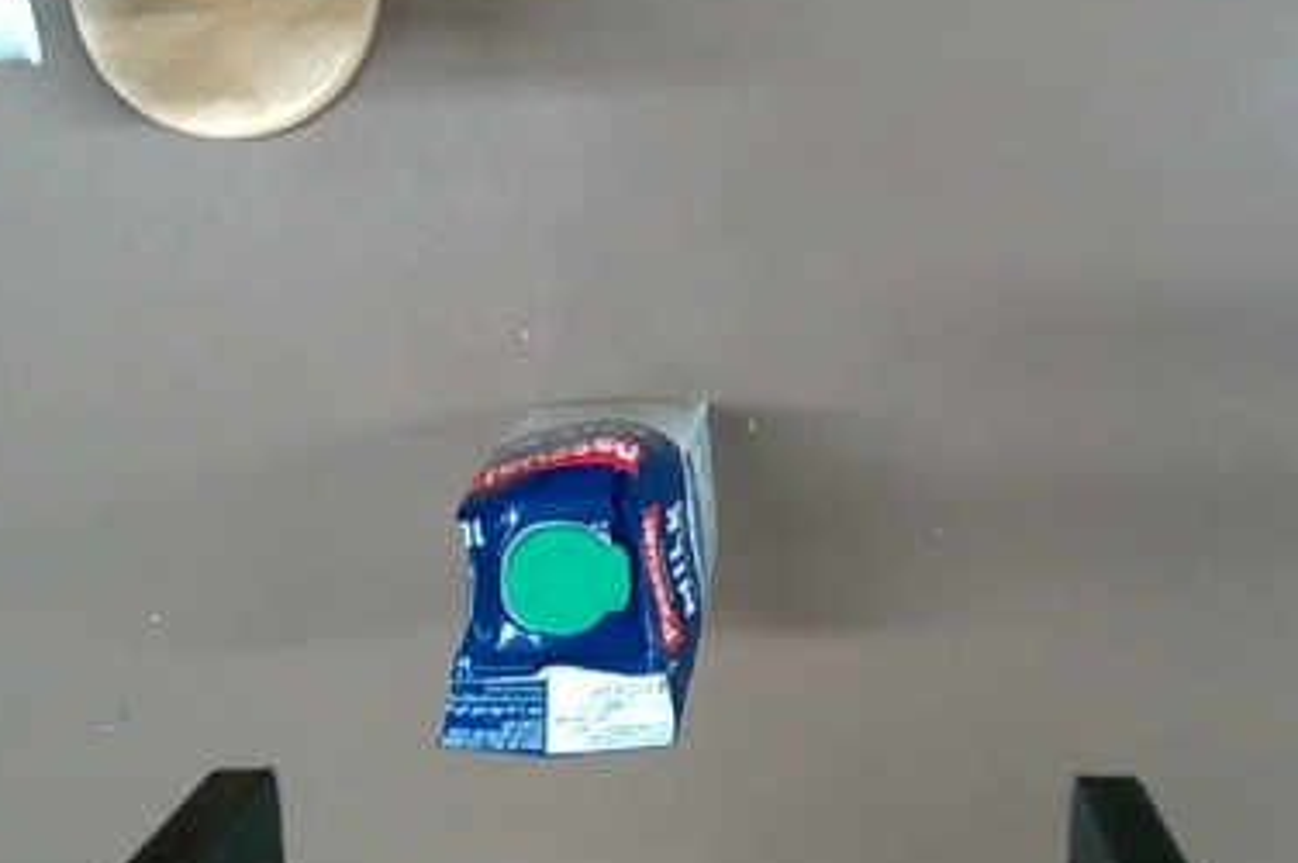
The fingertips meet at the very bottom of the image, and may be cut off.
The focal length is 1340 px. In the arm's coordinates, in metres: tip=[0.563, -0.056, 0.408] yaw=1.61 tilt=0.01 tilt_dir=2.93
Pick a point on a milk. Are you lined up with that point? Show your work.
Milk: at (571, 588)
Where the gripper would land: (735, 420)
Error right in the picture ≈ -0.044 m
Error up in the picture ≈ -0.022 m
Picture right, in the arm's axes = (cos(yaw), sin(yaw)) = (cos(1.61), sin(1.61)) = (-0.039, 0.999)
Picture up, in the arm's axes = (-sin(yaw), cos(yaw)) = (-0.999, -0.039)
Move = error right × picture right + error up × picture up = -0.044 × (-0.039, 0.999) + (-0.022) × (-0.999, -0.039) = (0.024, -0.043) m
New position = tip + move = (0.563, -0.056) + (0.024, -0.043) = (0.587, -0.099) m
Length of the move = √(0.024² + (-0.043)²) = 0.049 m
Lined up (within 0.02 m)? 0.049 ≥ 0.02, so no
